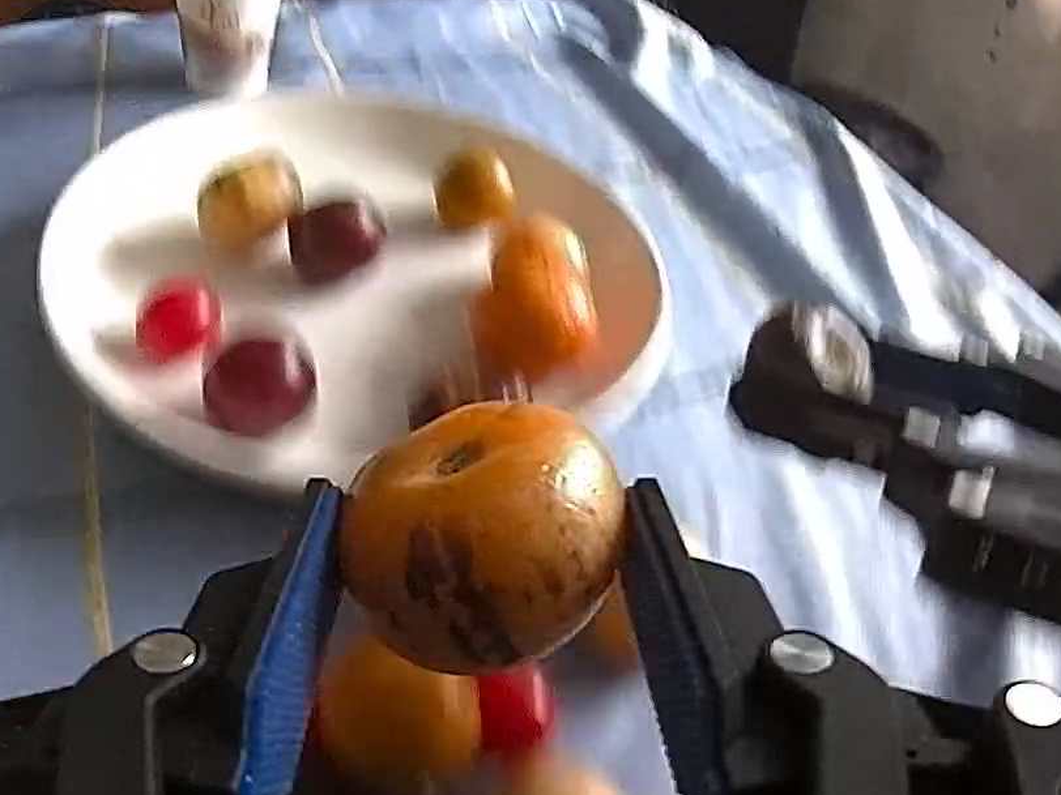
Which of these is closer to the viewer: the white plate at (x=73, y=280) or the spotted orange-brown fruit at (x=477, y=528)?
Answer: spotted orange-brown fruit
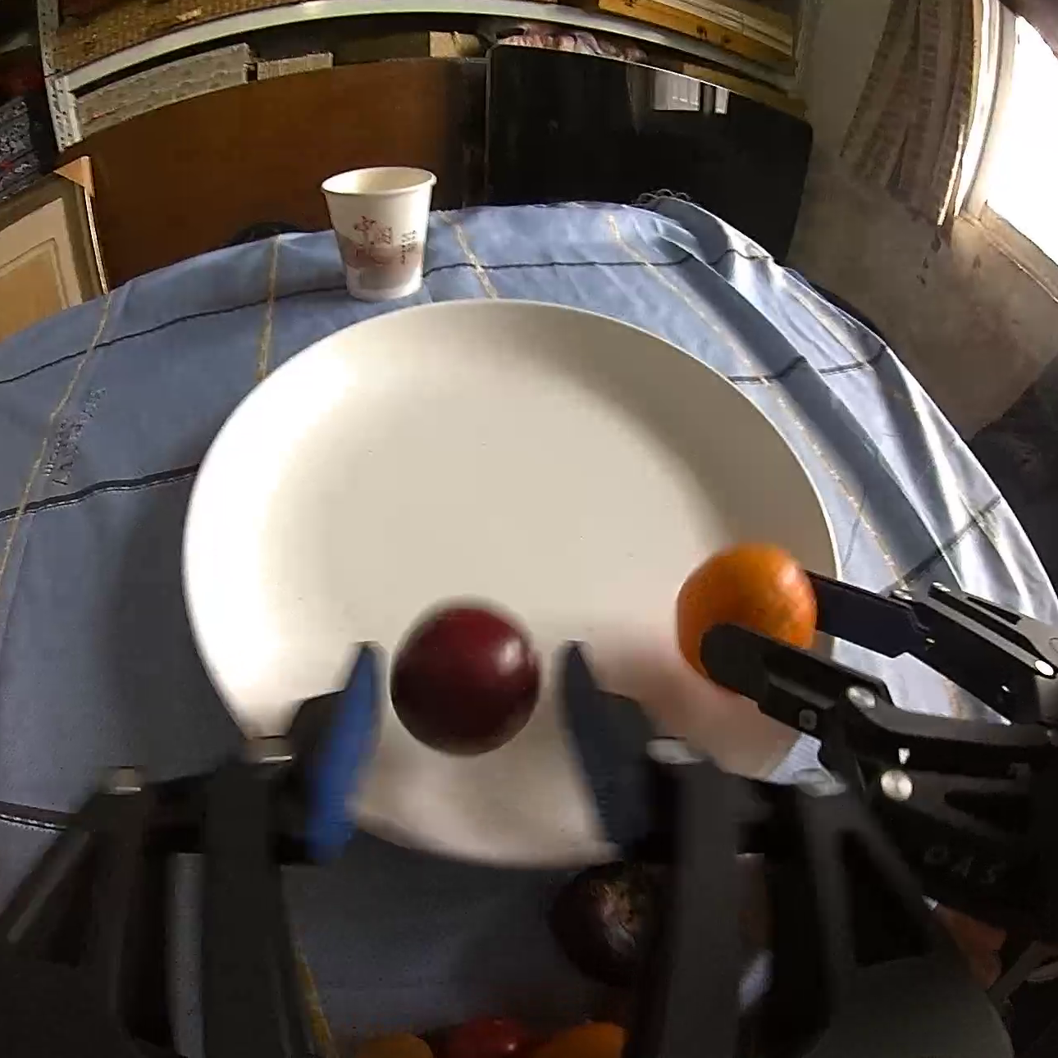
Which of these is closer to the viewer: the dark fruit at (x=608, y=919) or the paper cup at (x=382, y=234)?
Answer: dark fruit
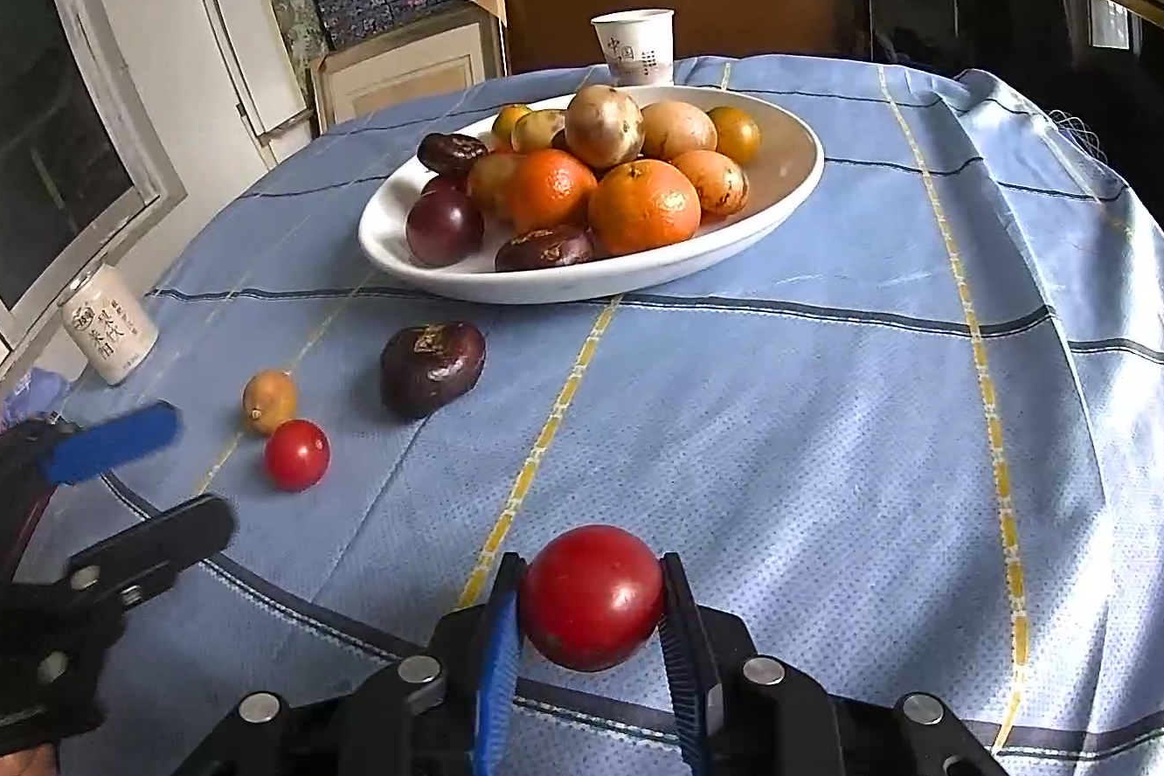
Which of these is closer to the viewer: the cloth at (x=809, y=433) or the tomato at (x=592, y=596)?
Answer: tomato
